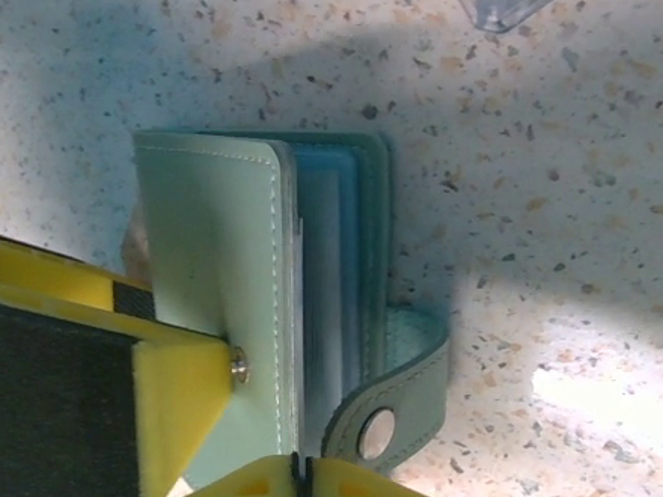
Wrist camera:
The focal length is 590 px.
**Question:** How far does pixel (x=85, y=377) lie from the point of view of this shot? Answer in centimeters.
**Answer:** About 10.1cm from the camera.

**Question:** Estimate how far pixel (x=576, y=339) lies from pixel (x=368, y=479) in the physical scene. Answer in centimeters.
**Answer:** ~6.2cm

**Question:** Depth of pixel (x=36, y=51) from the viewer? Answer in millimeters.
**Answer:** Its depth is about 194mm.

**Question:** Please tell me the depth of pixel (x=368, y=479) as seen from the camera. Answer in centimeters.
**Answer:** Depth: 8.0cm.

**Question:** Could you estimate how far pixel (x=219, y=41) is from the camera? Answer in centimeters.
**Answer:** Around 15.2cm.

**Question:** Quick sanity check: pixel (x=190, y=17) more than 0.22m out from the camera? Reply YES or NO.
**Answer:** NO

